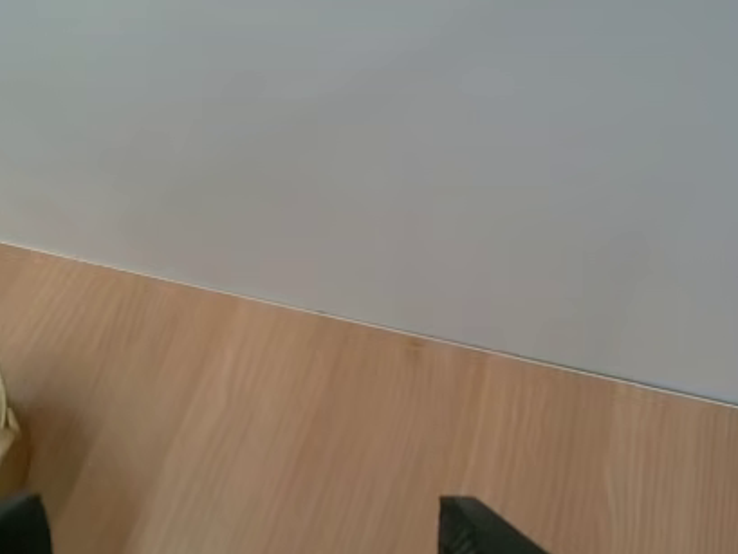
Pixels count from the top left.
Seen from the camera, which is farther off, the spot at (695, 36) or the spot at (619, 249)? spot at (619, 249)
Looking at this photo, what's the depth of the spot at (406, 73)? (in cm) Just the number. 29.7
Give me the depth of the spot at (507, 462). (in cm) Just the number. 42.9
